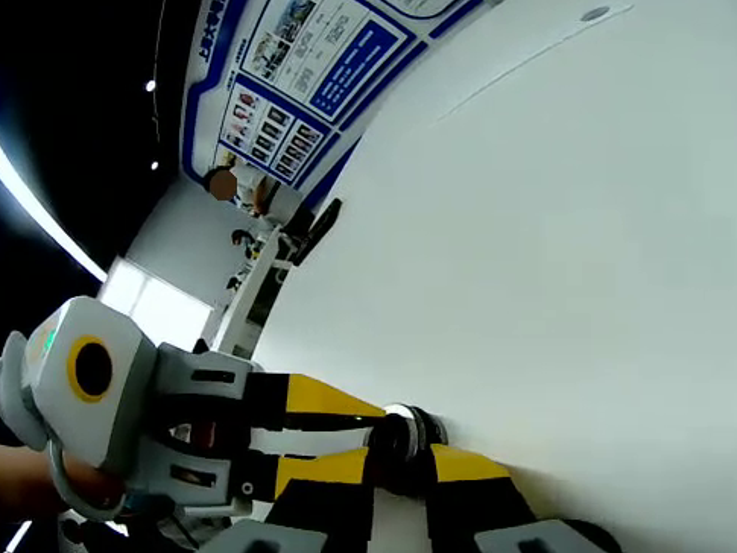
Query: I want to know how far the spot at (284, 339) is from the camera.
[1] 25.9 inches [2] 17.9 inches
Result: 2
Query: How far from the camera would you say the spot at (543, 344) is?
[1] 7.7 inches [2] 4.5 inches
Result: 2
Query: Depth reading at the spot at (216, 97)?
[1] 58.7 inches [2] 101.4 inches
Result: 2
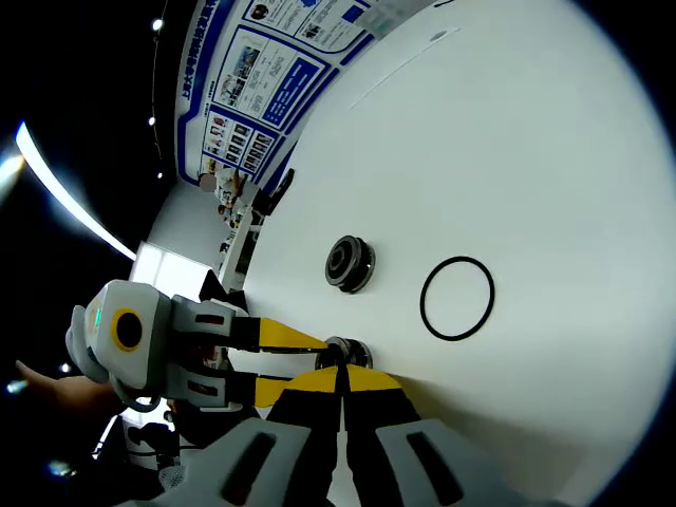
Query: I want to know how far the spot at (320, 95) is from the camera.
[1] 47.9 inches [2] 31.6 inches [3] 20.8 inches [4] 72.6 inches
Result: 4
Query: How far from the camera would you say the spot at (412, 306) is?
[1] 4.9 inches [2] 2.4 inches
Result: 1
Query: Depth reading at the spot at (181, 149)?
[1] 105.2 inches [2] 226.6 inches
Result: 1
